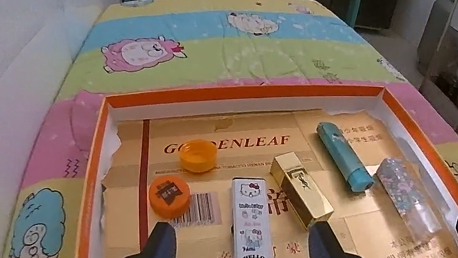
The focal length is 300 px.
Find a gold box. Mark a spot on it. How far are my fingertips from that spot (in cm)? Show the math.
Where the fingertips would meet: pixel (243, 228), depth ≈ 13.1 cm
Gold box: pixel (311, 205), depth ≈ 20.4 cm
Ahead = object depth − fingertip depth = 20.4 − 13.1 = 7.3 cm
Right of the fingertips ≈ 4.7 cm
Down from the fingertips ≈ 0.3 cm
Distance = √(ahead² + right² + down²) = √(7.3² + 4.7² + 0.3²) = 8.7 cm
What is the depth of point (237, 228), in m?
0.192
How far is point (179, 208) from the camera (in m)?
0.198
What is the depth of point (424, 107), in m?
0.361
